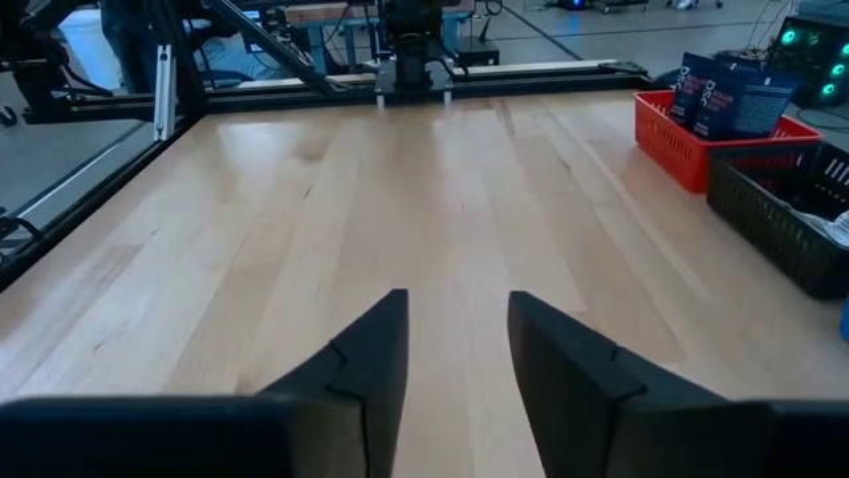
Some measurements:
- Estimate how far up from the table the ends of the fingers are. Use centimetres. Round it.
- ~14 cm
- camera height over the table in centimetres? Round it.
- ~22 cm
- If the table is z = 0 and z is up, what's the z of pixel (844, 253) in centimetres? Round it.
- ~5 cm
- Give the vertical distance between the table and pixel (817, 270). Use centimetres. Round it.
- ~3 cm
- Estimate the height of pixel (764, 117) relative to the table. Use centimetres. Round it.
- ~7 cm
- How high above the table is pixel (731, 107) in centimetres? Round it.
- ~7 cm
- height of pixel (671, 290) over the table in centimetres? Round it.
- ~0 cm
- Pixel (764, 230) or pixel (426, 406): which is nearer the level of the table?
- pixel (426, 406)
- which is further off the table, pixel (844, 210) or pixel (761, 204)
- pixel (761, 204)
